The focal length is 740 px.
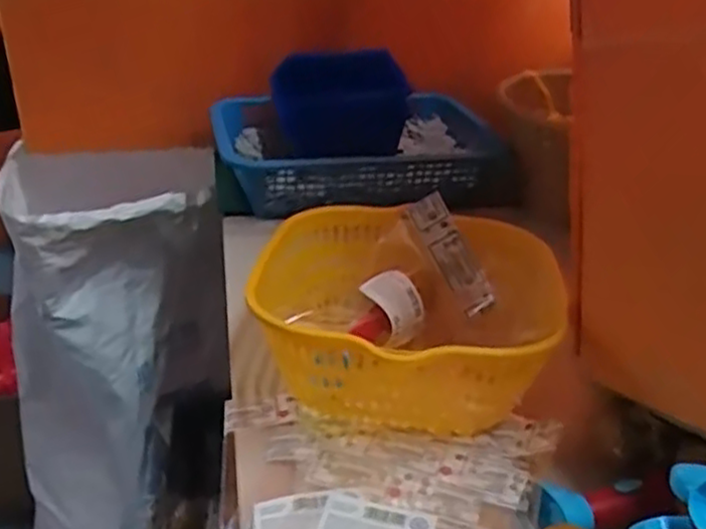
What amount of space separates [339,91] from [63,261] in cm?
33.3

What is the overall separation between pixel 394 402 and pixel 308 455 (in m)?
0.060

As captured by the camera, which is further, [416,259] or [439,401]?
[416,259]

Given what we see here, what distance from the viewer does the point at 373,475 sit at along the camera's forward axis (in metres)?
0.420

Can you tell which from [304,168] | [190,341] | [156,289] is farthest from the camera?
[190,341]

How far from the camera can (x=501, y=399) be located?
428 mm

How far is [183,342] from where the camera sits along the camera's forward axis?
40.12 inches

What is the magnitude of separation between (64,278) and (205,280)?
0.623 feet

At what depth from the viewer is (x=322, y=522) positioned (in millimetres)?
389

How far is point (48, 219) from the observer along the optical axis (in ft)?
2.384

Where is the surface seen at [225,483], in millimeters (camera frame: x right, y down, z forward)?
(-75, 129, 436)

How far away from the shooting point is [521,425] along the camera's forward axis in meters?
0.458

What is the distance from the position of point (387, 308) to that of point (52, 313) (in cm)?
45.4

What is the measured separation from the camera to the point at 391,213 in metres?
0.570

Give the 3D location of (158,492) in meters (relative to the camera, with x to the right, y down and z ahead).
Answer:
(-0.213, 0.249, 0.811)

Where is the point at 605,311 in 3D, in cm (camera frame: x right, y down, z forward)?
(14.5, 2.7, 42.6)

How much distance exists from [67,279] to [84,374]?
0.682ft

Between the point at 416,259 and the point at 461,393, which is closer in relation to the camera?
the point at 461,393

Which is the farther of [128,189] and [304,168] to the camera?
[128,189]

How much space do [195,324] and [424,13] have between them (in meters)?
0.527

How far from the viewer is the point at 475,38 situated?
1075 millimetres

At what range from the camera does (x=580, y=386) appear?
1.438 feet

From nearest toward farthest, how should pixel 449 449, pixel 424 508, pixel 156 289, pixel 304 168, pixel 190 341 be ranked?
pixel 424 508 < pixel 449 449 < pixel 304 168 < pixel 156 289 < pixel 190 341
